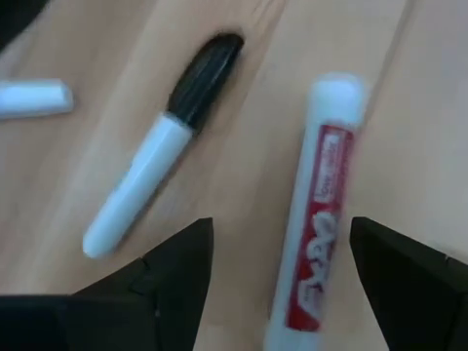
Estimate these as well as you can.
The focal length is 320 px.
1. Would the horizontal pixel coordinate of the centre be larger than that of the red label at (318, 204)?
no
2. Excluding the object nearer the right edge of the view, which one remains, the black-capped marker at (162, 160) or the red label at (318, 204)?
the black-capped marker
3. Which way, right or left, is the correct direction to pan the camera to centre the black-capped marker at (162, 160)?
left
